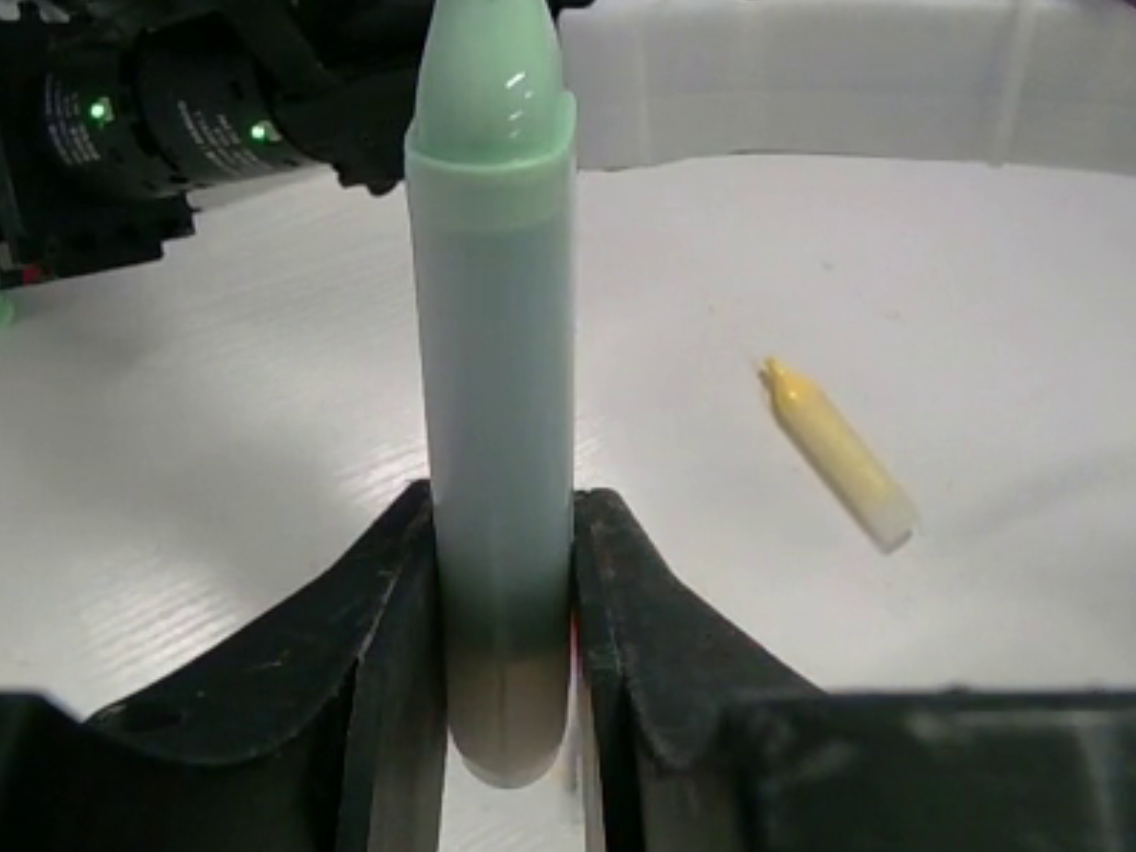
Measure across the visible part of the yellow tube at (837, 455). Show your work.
Actual size ≈ 10.7 cm
Endpoints: (762, 361), (905, 540)
Size in the image = √((905 - 762)² + (540 - 361)²) = 229 px
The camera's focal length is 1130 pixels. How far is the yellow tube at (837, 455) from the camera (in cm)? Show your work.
Distance from the camera = focal length × actual size / size in the image = 1130 × 10.7 / 229 = 52.8 cm
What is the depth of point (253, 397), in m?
0.460
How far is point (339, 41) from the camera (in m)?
0.291
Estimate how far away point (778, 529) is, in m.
0.501
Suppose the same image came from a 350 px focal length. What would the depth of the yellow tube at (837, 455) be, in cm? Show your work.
Distance from the camera = focal length × actual size / size in the image = 350 × 10.7 / 229 = 16.4 cm
